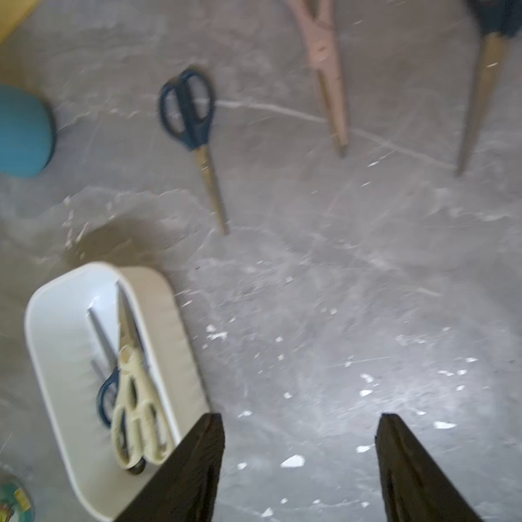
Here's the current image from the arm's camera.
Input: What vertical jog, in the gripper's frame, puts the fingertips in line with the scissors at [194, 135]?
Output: up by 6.2 centimeters
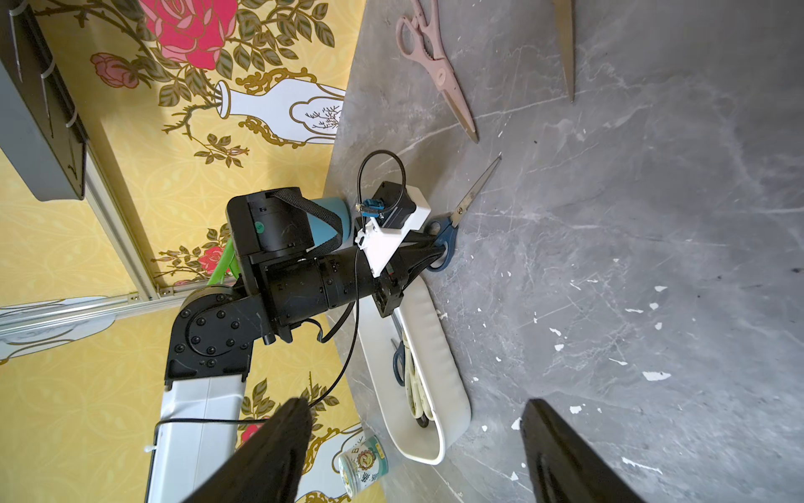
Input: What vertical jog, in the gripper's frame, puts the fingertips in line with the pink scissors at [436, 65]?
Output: up by 12.4 centimeters
